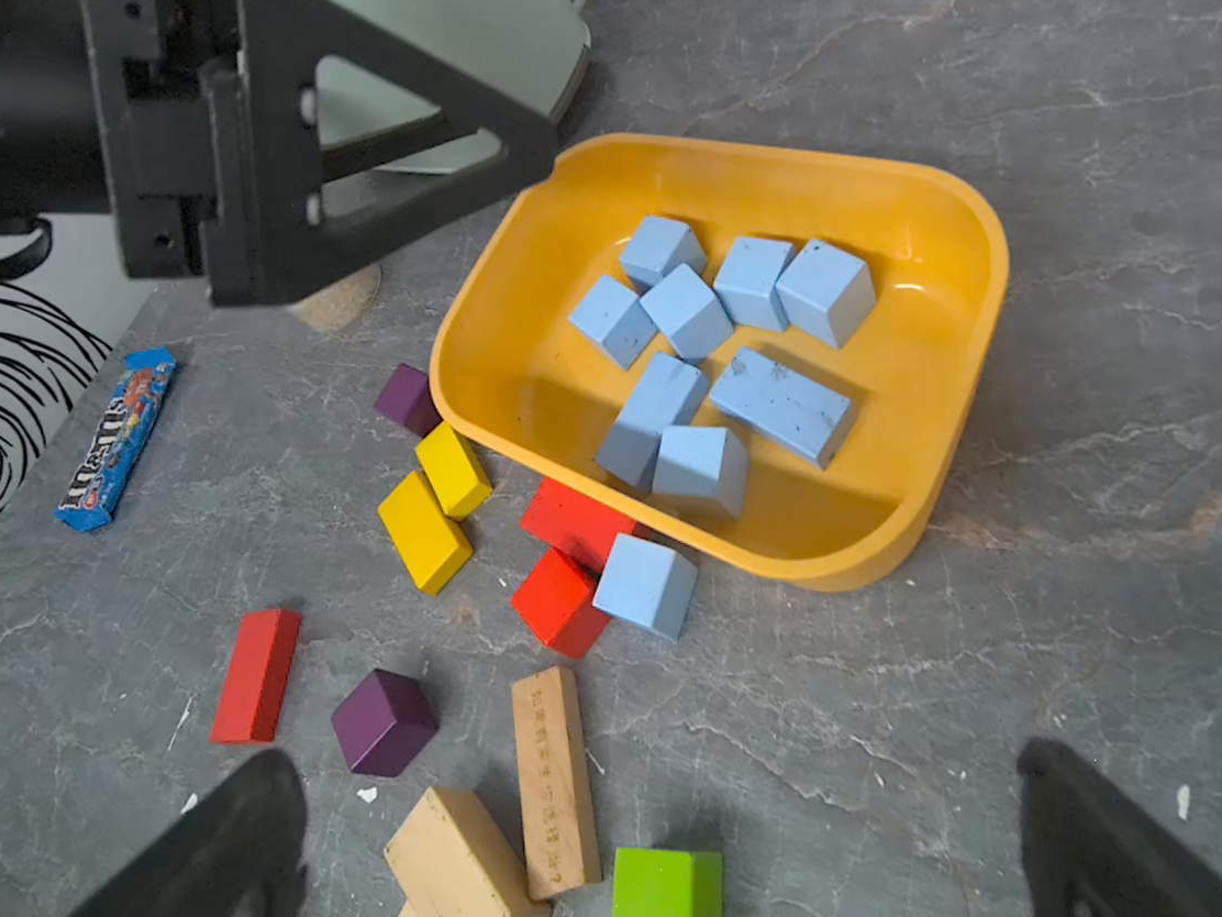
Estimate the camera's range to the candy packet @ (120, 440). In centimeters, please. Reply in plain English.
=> The candy packet @ (120, 440) sits 54.4 cm from the camera.
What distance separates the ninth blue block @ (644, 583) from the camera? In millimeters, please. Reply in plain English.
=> The distance from the camera to the ninth blue block @ (644, 583) is 300 mm.
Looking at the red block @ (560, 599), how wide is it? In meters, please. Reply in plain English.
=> The red block @ (560, 599) measures 0.040 m across.
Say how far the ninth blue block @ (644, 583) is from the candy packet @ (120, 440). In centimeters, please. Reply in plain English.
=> The Euclidean distance from the ninth blue block @ (644, 583) to the candy packet @ (120, 440) measures 46.1 cm.
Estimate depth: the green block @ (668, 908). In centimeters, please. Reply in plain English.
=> Relative to the camera, the green block @ (668, 908) sits at a depth of 24.3 cm.
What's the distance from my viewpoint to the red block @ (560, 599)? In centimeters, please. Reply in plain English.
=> The estimated depth of the red block @ (560, 599) from the camera is 31.2 cm.
